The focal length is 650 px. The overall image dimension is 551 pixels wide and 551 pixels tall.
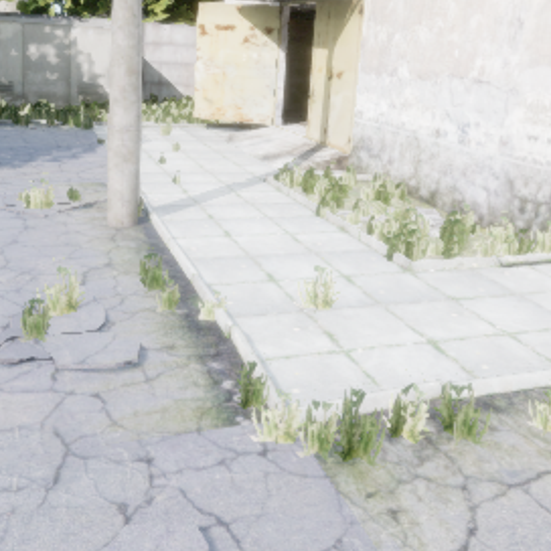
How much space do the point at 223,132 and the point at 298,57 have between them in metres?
7.45

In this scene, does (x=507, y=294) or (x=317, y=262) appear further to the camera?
(x=317, y=262)

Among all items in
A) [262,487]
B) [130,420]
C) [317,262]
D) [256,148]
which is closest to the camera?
[262,487]

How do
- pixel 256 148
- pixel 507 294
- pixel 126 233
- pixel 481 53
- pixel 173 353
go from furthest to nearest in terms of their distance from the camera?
pixel 256 148
pixel 481 53
pixel 126 233
pixel 507 294
pixel 173 353

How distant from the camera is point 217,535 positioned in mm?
4213

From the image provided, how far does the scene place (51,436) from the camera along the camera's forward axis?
16.4ft

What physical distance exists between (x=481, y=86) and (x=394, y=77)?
300 cm

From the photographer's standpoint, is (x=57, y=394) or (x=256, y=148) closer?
(x=57, y=394)

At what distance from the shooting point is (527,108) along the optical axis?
1038cm

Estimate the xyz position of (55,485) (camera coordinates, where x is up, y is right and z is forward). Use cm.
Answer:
(-134, -146, 451)

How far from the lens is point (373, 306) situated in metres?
7.85

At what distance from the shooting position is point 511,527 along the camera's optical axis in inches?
177

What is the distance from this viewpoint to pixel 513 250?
10.2 m

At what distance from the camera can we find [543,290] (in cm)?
883

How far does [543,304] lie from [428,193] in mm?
5278

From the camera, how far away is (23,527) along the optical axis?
4138 millimetres

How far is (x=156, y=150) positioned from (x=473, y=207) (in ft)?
29.3

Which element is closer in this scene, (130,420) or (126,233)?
(130,420)

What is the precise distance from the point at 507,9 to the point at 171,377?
8609 mm

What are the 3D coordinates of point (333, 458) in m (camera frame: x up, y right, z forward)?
(-1.27, 0.41, 4.92)

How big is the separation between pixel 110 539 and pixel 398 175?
1139 cm

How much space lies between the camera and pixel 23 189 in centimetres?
1209

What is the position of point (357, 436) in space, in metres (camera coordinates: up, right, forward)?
(-1.13, 0.59, 4.99)
